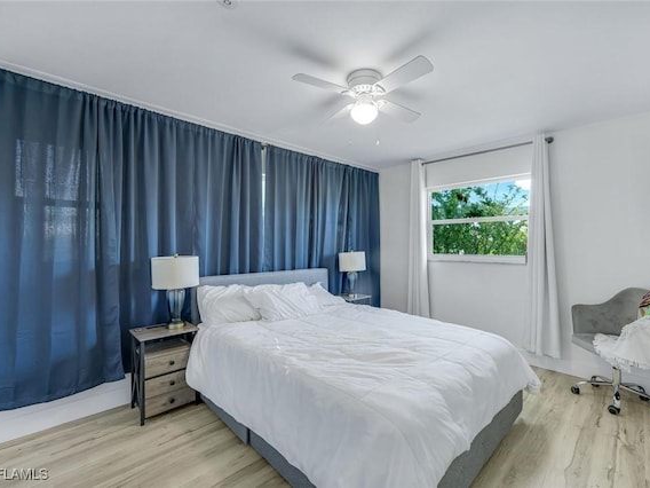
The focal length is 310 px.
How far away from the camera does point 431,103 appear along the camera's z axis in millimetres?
2730

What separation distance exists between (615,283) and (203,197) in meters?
4.22

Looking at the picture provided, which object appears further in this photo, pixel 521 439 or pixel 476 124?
pixel 476 124

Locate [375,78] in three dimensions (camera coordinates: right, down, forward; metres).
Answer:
(0.37, -1.17, 2.20)

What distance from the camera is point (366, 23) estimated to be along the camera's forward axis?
1741mm

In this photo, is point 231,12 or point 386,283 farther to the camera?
point 386,283

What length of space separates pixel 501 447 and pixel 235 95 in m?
3.32

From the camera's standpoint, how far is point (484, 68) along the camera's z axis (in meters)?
2.16

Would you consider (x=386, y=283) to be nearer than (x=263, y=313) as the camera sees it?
No

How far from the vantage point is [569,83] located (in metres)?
2.33

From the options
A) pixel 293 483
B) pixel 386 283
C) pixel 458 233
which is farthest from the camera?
pixel 386 283

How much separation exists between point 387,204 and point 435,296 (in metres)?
1.65

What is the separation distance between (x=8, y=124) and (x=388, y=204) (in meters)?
4.32

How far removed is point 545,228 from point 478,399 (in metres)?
2.48

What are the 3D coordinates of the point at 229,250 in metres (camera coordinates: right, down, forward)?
(-1.02, 0.07, 3.38)

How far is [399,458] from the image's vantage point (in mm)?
1204

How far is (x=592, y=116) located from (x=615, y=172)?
608mm

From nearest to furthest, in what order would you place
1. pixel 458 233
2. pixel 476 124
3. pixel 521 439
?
pixel 521 439 → pixel 476 124 → pixel 458 233

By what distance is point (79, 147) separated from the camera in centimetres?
252

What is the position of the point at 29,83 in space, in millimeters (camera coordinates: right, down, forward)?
(-2125, -1157, 2316)

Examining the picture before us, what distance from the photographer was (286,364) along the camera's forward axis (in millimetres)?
1846

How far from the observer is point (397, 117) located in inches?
101

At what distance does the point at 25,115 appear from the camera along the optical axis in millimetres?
2304
